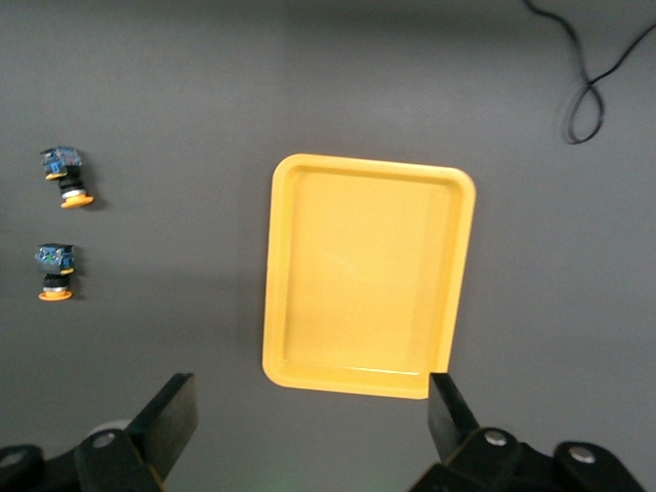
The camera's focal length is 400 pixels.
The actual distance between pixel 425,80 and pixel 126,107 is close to 403 mm.
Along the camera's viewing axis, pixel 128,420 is 631 mm out.
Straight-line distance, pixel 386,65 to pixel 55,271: 537 mm.
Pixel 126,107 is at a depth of 535 mm.
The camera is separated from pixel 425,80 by 514 mm.
